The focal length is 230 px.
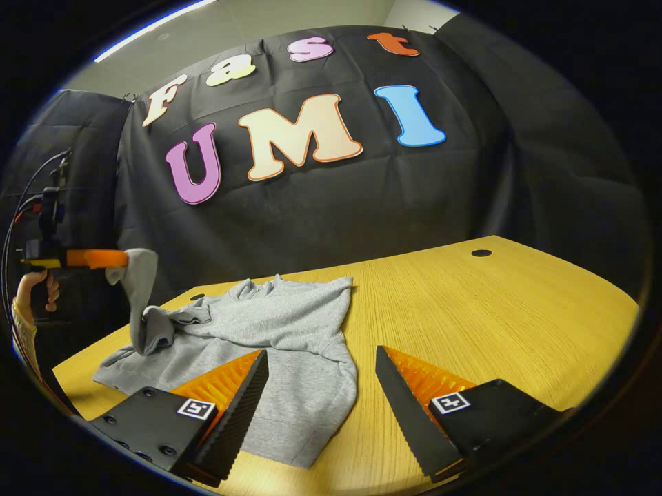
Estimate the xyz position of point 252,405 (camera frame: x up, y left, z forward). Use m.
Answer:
(-0.099, 0.042, 0.086)

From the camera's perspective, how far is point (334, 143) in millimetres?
643

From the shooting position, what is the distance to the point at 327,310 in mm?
386

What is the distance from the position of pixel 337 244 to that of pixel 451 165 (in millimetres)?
503

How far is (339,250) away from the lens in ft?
2.364

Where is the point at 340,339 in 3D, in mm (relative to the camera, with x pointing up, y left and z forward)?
(-150, -16, 298)

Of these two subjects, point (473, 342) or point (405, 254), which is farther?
point (405, 254)

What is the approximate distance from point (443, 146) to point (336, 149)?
0.369 meters

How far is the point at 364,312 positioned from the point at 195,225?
2.368 feet

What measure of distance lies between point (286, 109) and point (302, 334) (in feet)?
2.574

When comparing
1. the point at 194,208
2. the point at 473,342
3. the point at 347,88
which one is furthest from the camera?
the point at 194,208

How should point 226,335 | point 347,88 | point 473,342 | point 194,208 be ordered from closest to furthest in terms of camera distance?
1. point 473,342
2. point 226,335
3. point 347,88
4. point 194,208

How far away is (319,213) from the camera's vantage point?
0.696 meters

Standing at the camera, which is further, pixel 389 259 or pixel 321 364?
pixel 389 259

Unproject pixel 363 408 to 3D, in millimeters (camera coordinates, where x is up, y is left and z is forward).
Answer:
(-182, -36, 164)

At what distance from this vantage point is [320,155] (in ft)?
2.147

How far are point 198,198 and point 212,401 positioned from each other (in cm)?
82.3

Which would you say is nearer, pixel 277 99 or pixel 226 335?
pixel 226 335

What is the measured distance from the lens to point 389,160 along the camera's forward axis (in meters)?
0.640

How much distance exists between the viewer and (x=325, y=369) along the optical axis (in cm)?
24.3

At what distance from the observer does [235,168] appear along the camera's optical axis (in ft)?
2.218

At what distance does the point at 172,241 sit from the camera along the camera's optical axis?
758 millimetres

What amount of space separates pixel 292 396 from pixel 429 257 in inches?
21.09
